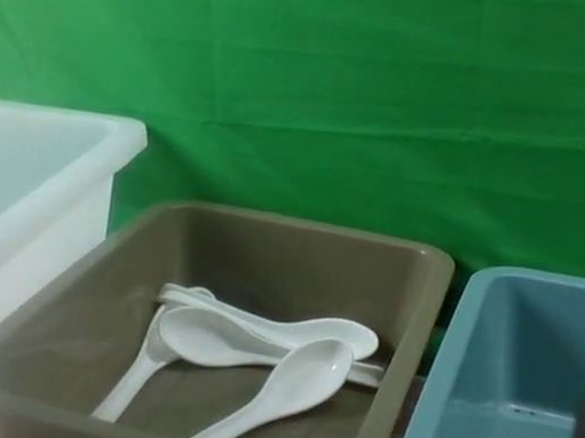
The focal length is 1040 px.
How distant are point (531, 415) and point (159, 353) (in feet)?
0.847

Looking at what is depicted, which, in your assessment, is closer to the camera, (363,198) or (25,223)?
(25,223)

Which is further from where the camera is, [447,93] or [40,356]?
[447,93]

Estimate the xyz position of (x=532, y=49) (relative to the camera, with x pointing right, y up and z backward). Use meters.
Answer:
(0.152, 0.108, -0.660)

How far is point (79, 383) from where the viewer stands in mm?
651

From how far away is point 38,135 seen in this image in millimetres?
780

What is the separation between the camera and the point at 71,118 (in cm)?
77.2

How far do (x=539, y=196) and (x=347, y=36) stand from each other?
0.548 ft

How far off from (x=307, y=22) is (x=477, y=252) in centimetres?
19.8

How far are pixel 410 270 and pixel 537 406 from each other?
0.413 ft

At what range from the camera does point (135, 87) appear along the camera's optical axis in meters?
0.771

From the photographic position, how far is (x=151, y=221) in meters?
0.729

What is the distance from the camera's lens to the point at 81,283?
64.7 cm

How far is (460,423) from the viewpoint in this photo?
0.617 metres

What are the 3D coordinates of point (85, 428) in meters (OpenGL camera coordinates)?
(-0.102, -0.103, -0.510)

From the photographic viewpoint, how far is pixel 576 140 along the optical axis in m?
0.672

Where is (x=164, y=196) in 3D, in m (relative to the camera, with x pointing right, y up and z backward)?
(-0.099, 0.018, -0.798)

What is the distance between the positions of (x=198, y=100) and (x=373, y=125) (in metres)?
0.133

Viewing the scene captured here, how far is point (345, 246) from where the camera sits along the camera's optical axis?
2.413ft

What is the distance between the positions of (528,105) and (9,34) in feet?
1.302
